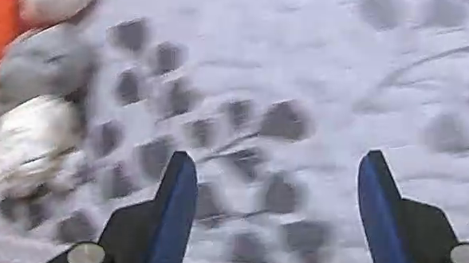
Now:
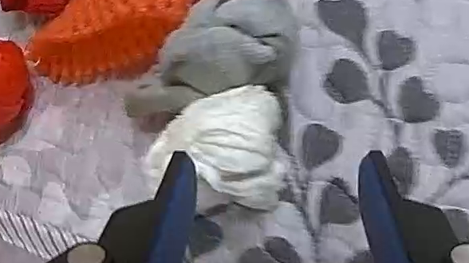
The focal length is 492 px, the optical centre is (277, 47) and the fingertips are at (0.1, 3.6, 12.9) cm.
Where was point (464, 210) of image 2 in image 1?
[213, 184]
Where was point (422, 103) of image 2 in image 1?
[186, 98]
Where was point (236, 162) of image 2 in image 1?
[25, 154]
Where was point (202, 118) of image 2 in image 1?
[7, 124]
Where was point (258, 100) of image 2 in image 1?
[38, 108]
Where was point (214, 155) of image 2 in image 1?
[11, 150]
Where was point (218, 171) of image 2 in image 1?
[14, 161]
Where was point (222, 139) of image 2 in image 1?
[16, 138]
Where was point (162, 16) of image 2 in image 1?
out of view
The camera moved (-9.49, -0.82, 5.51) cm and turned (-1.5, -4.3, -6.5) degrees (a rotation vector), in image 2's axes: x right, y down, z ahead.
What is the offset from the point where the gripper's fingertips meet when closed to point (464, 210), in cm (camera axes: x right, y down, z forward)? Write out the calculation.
Match in image 1: (213, 184)
Lens distortion: too large to triangulate
Estimated depth ≈ 17.7 cm
Right of the camera ≈ 7.4 cm
Down from the camera ≈ 6.5 cm
From the fingertips = (right, down, depth) - fingertips = (7.4, 6.5, 17.7) - (0.1, 3.6, 12.9) = (7.3, 2.9, 4.8) cm
Between the fingers? no
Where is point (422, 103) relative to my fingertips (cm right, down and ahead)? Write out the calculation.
Match in image 1: (186, 98)
Lens distortion: small
Corrected for the turn = (186, 98) rotated by (1.5, 4.3, 6.5) degrees = (219, 76)
Parallax in x = 219 - 422 = -203 px
Pixels from centre = 219 - 277 = -58 px
Depth = (focal length · move right - pixels from centre · move ahead) / parallax = (492 · (-9.49) - (-58) · 5.51) / (-203) = (-4669.08 - (-319.58)) / (-203) = -4349.5 / (-203) = 21.4 cm
Right of the camera ≈ 6.5 cm
Down from the camera ≈ 2.5 cm
From the fingertips = (right, down, depth) - fingertips = (6.5, 2.5, 21.4) - (0.1, 3.6, 12.9) = (6.4, -1.1, 8.5) cm
Between the fingers? no
